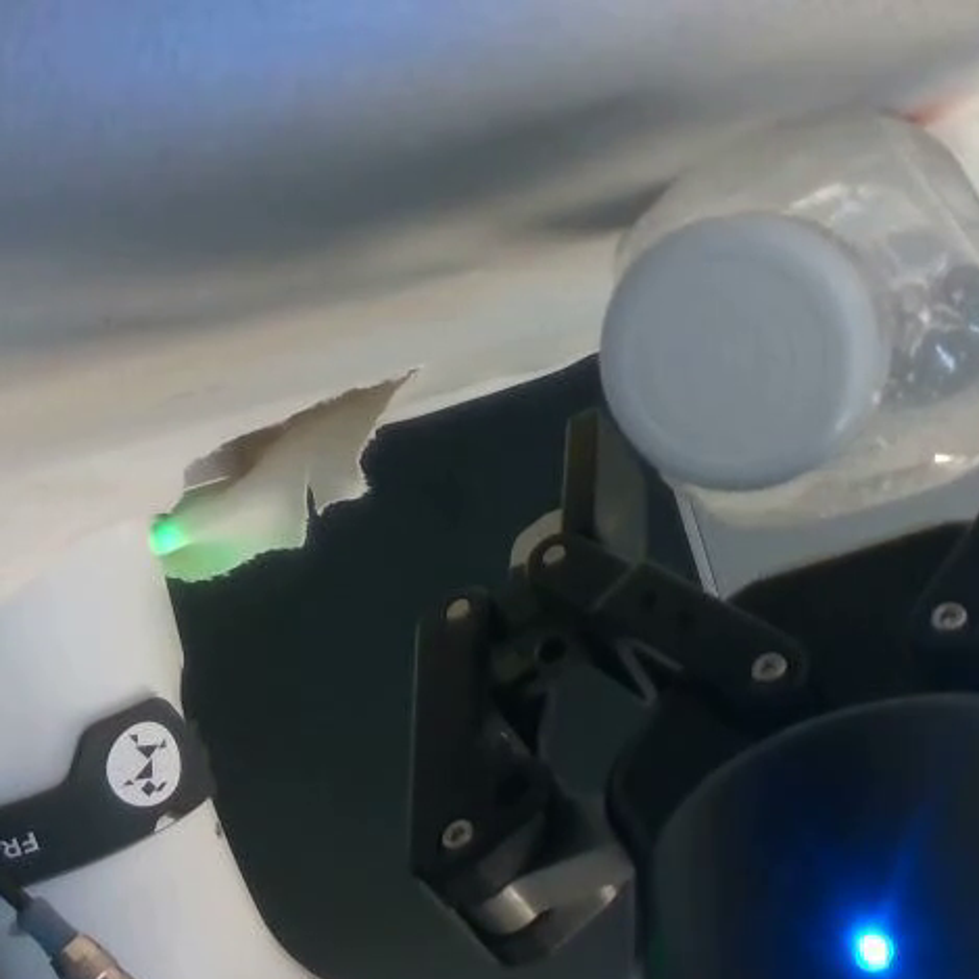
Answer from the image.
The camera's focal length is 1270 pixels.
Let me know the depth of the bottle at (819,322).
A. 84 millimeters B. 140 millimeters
B
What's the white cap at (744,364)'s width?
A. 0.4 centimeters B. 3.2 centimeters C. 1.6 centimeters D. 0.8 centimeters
B
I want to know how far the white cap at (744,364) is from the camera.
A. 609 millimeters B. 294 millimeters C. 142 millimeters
C
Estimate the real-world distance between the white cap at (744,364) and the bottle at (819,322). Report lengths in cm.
1.0 centimeters
